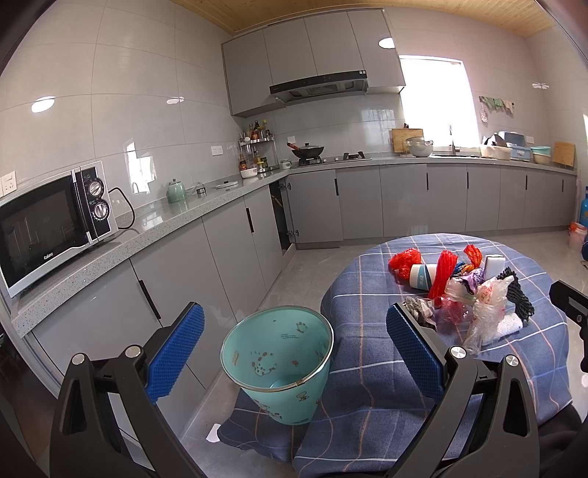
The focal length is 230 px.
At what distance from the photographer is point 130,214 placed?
1078 mm

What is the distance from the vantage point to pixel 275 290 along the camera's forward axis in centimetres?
164.6

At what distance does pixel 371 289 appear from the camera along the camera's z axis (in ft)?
1.574

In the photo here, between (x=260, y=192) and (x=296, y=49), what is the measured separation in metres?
1.643

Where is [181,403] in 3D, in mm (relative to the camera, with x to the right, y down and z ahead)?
(-436, 626, 634)

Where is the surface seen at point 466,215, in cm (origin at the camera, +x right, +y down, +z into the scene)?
(165.9, -25.2, 170.5)

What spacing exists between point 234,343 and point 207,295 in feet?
1.731

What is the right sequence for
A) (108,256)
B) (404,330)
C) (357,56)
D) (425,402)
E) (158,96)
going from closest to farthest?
(404,330) → (425,402) → (108,256) → (158,96) → (357,56)

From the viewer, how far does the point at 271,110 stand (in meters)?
2.271

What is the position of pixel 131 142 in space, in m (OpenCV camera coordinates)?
(-0.998, -0.608, 1.023)

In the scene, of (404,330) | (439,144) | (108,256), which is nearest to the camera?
(404,330)

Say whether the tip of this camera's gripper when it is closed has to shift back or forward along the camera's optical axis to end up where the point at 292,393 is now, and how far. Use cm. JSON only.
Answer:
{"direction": "forward", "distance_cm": 18.2}

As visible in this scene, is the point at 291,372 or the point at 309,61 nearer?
the point at 291,372

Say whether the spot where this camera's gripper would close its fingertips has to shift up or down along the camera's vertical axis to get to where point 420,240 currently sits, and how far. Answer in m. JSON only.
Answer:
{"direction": "up", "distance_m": 0.039}

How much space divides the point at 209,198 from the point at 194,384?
0.839 meters

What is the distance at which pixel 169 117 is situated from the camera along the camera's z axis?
1310 mm

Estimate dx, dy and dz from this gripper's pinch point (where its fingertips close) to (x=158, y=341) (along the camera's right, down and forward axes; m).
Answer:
(-0.056, 0.006, -0.055)

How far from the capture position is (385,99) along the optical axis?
1977 mm

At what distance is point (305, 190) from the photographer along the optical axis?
2.022 meters

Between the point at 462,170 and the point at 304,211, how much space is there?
1.568 metres

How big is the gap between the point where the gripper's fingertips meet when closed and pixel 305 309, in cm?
36.5

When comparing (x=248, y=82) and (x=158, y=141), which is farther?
(x=248, y=82)

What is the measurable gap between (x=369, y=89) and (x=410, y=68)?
71.3 cm

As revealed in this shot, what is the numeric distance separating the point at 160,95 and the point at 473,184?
8.919ft

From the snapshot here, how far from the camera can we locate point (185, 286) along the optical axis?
782 millimetres

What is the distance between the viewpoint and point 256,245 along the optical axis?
1.398 m

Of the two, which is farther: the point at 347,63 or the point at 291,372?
the point at 347,63
